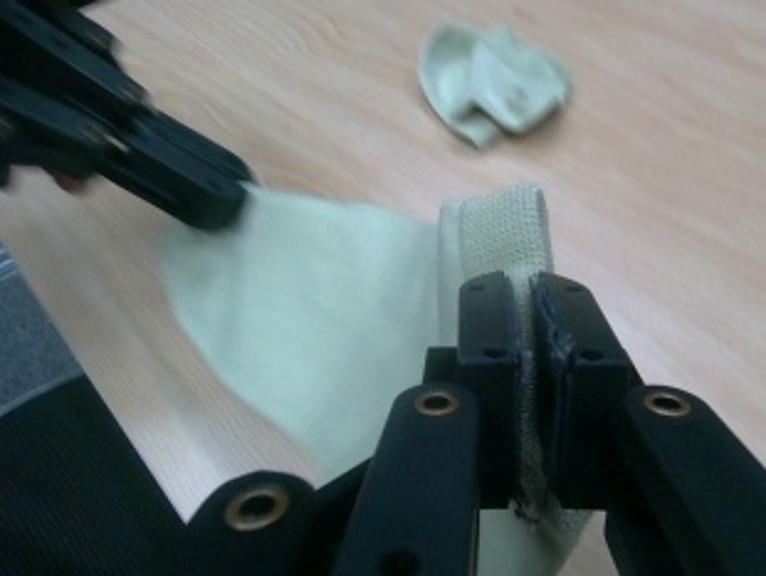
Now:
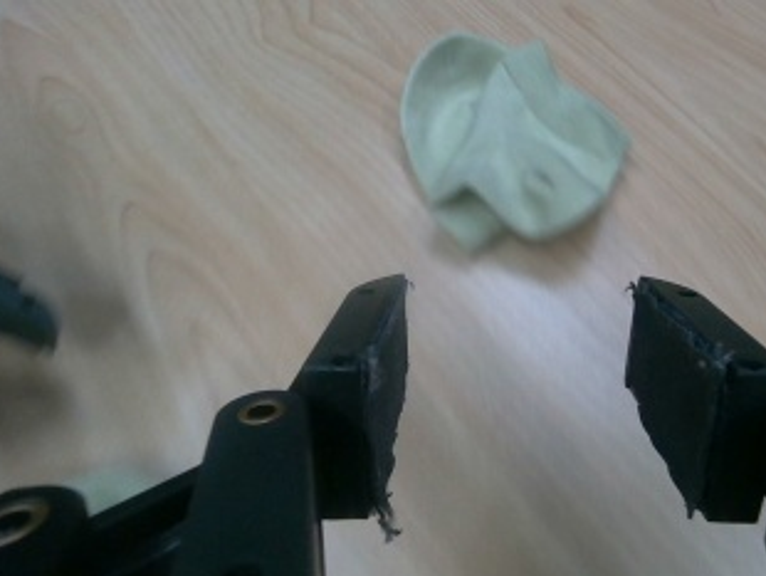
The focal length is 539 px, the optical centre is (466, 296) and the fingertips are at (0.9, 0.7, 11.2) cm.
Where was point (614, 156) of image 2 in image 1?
[561, 82]
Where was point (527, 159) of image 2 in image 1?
[507, 87]
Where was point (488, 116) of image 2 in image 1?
[477, 68]
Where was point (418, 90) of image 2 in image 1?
[427, 63]
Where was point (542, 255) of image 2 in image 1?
[526, 145]
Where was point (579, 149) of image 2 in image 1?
[539, 80]
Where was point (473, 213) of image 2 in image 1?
[479, 122]
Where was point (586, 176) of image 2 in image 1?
[546, 92]
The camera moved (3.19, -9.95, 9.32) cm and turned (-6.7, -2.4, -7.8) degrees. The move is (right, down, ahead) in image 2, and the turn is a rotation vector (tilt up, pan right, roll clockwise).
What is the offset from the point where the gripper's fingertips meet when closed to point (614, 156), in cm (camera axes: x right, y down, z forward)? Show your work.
In image 1: (561, 82)
Lens distortion: small
Corrected for the turn = (561, 82) rotated by (6.7, 2.4, 7.8) degrees = (625, 21)
Disparity in y = 21 - 156 = -135 px
Pixels from centre = 21 - 296 = -275 px
Depth = (focal length * move down - pixels from centre * move ahead) / disparity = (539 * (-9.95) - (-275) * 9.32) / (-135) = (-5363.05 - (-2563)) / (-135) = -2800.05 / (-135) = 20.7 cm
Right of the camera = (x - centre x) * depth / focal length = (614 - 466) * 20.7 / 539 = 5.7 cm
Down from the camera = (y - centre y) * depth / focal length = (156 - 296) * 20.7 / 539 = -5.4 cm
Offset = (right, down, depth) - fingertips = (5.7, -5.4, 20.7) - (0.9, 0.7, 11.2) = (4.8, -6.1, 9.5) cm
Between the fingers? no
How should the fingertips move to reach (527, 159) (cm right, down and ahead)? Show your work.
In image 1: (507, 87)
Lens distortion: small
Corrected for the turn = (507, 87) rotated by (6.7, 2.4, 7.8) degrees = (567, 19)
Disparity in y = 19 - 159 = -140 px
Pixels from centre = 19 - 296 = -277 px
Depth = (focal length * move down - pixels from centre * move ahead) / disparity = (539 * (-9.95) - (-277) * 9.32) / (-140) = (-5363.05 - (-2581.64)) / (-140) = -2781.41 / (-140) = 19.9 cm
Right of the camera = (x - centre x) * depth / focal length = (527 - 466) * 19.9 / 539 = 2.3 cm
Down from the camera = (y - centre y) * depth / focal length = (159 - 296) * 19.9 / 539 = -5.1 cm
Offset = (right, down, depth) - fingertips = (2.3, -5.1, 19.9) - (0.9, 0.7, 11.2) = (1.4, -5.8, 8.7) cm
Between the fingers? no
